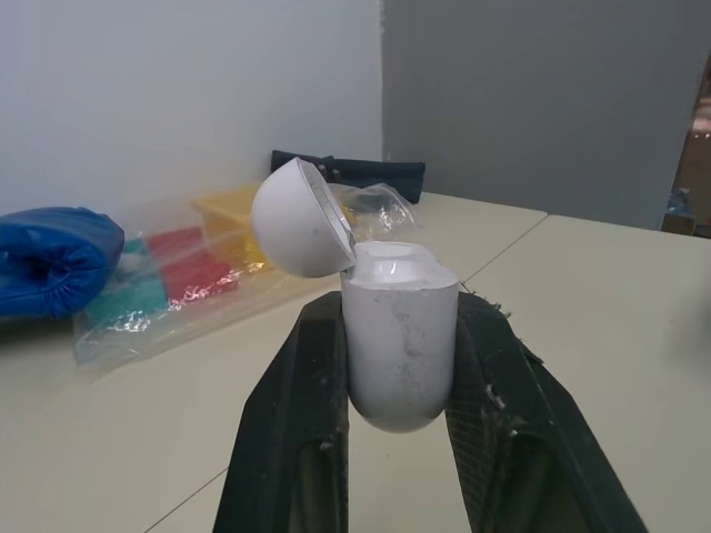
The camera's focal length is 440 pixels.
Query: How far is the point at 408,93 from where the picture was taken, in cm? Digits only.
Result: 88.7
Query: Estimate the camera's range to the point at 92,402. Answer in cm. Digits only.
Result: 32.6
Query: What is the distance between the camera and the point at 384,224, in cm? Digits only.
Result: 52.2
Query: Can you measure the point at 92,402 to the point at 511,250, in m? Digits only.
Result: 0.473
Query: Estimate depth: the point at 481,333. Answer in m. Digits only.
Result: 0.072
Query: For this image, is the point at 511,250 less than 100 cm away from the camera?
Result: Yes
